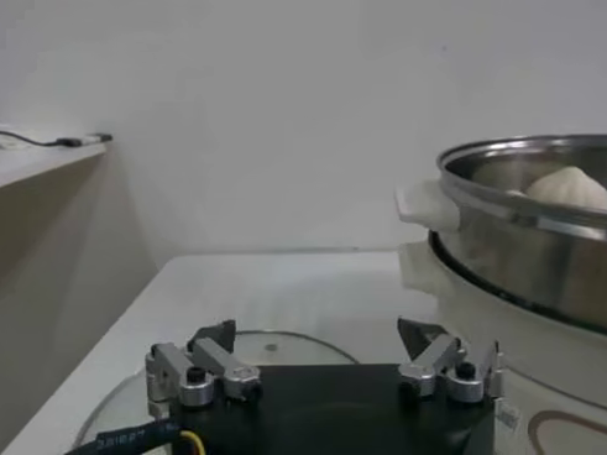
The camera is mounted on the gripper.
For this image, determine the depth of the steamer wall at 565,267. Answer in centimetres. 24.0 cm
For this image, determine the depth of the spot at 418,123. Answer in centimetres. 63.8 cm
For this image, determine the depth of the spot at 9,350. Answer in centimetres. 86.1 cm
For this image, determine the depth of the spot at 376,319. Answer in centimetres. 52.1 cm
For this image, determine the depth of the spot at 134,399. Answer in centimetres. 41.0 cm
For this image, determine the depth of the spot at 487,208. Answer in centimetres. 27.5 cm
